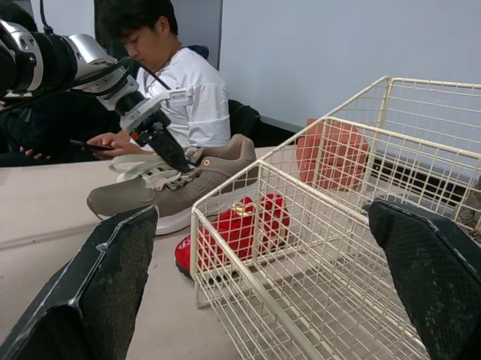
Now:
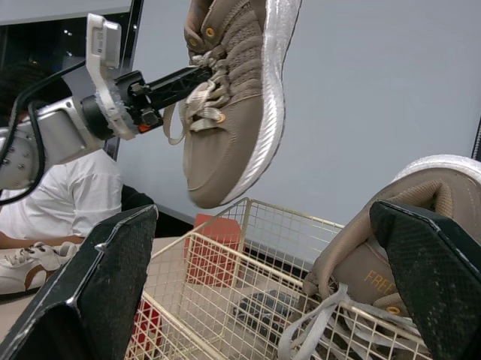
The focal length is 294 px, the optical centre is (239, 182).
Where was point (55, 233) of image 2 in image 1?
hidden
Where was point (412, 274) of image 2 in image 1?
on the gripper
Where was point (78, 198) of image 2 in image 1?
[190, 110]
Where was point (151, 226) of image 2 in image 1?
on the gripper
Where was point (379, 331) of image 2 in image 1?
out of view
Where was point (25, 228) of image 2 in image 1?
hidden
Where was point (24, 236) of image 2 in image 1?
[151, 148]
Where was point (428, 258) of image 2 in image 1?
on the gripper
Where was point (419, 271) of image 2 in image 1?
on the gripper
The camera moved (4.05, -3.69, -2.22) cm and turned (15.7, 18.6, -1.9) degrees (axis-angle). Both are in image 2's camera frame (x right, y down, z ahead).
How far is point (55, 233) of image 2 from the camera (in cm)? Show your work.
Same point in image 1: hidden, so can't triangulate
Estimated depth ≈ 88.0 cm
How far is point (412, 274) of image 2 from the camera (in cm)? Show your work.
Same point in image 1: it moves with the camera, so can't triangulate
Estimated depth ≈ 7.9 cm
